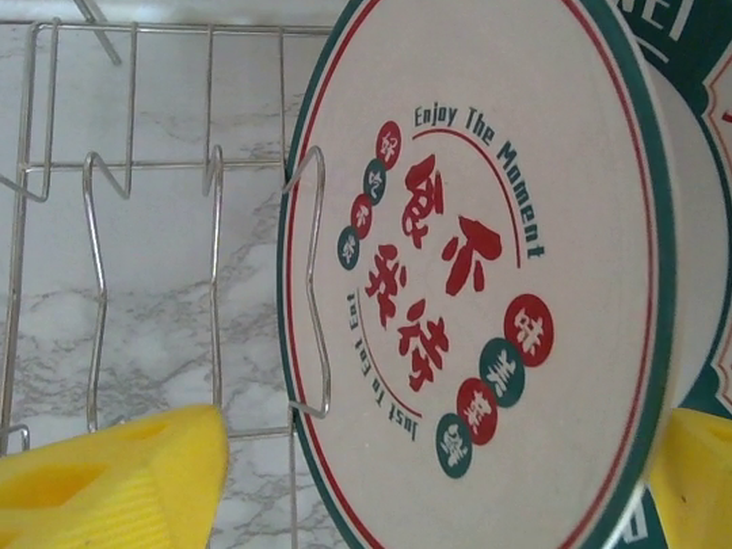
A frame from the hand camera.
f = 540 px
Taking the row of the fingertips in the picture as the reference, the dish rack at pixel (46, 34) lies above it.
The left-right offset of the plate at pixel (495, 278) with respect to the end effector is 1.4 cm to the right.
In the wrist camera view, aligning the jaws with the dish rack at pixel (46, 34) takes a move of 18.2 cm to the left and 5.1 cm up.
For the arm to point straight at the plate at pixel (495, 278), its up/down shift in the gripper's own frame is 0.5 cm up.
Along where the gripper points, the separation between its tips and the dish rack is 18.8 cm.
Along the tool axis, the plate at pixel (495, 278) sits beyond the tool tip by 4.7 cm.
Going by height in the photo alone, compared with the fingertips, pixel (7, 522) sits lower.
